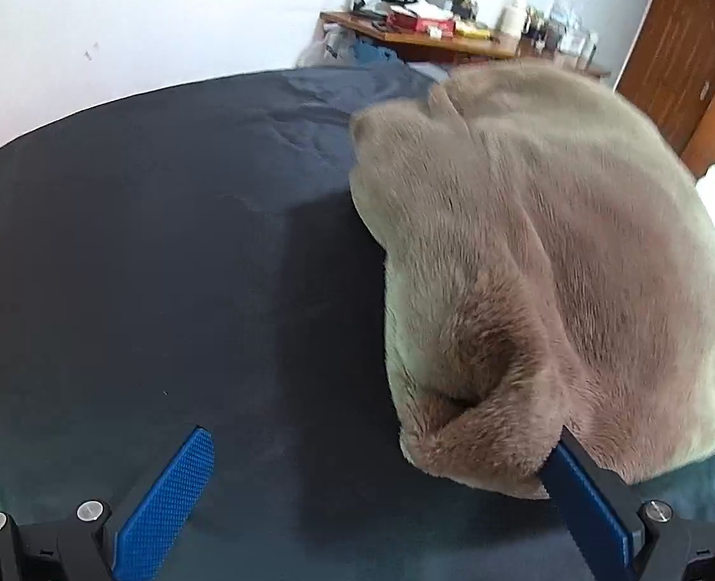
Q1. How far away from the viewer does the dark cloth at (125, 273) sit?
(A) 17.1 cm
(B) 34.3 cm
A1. (A)

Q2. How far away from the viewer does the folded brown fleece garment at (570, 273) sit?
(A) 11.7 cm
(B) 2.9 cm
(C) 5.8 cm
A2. (A)

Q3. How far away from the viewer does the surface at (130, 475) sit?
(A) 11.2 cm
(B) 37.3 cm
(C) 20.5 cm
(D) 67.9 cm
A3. (A)

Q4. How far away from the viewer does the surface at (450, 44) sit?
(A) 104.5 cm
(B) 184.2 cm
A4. (A)

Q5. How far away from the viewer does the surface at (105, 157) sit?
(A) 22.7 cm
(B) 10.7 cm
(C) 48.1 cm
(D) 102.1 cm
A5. (A)

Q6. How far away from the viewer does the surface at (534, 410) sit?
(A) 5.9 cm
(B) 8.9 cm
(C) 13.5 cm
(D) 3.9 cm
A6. (B)

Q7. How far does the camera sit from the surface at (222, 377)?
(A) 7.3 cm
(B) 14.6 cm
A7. (B)

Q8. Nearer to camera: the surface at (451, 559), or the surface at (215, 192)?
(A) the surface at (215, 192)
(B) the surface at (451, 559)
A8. (B)

